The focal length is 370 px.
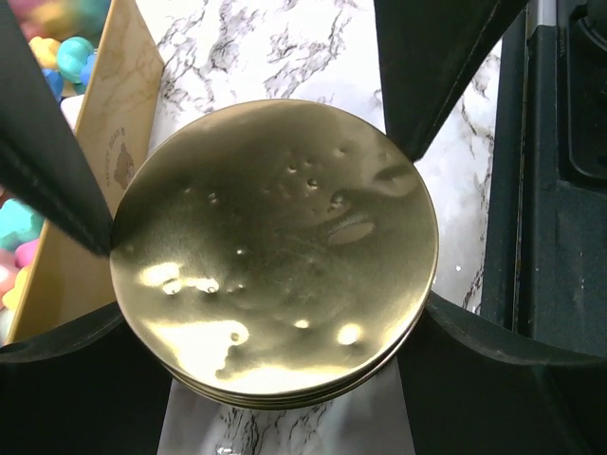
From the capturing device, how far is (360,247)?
88 mm

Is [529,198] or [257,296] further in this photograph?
[529,198]

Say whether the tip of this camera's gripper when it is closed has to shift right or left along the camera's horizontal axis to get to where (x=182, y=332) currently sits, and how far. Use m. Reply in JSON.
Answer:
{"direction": "left", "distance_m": 0.021}

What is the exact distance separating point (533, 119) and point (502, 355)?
0.558 feet

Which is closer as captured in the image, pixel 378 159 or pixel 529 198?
pixel 378 159

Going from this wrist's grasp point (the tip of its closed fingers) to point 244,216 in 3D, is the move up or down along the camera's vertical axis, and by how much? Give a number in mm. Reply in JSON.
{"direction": "up", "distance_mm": 23}

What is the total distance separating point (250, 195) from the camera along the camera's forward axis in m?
0.095

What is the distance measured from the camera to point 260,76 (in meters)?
0.208

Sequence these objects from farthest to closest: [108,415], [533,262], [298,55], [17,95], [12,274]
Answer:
[298,55]
[533,262]
[12,274]
[108,415]
[17,95]

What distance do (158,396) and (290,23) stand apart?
21.4cm

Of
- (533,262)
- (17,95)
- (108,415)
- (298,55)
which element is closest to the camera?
(17,95)

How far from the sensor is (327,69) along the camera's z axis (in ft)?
0.684

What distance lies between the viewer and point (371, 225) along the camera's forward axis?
9.1 centimetres

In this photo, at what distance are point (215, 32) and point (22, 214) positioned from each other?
0.148m

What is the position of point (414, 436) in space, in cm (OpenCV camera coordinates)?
(3.6, 6.8, 12.2)

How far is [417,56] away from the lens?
96 millimetres

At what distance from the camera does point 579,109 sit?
18.6cm

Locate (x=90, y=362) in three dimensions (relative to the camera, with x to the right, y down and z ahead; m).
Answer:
(-0.046, 0.028, 0.079)

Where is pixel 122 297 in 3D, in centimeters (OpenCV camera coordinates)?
(-4.2, 1.5, 8.5)

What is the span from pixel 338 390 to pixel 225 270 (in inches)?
1.45

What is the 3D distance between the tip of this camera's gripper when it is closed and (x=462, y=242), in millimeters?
78

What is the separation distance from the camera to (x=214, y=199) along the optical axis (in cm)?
9.5

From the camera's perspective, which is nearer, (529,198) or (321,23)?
(529,198)

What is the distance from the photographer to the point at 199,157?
0.100 metres

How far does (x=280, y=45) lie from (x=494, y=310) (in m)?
0.182

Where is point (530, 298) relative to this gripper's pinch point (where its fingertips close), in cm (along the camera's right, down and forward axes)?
(10.0, 0.9, 0.4)

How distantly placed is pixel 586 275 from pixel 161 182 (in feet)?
0.558
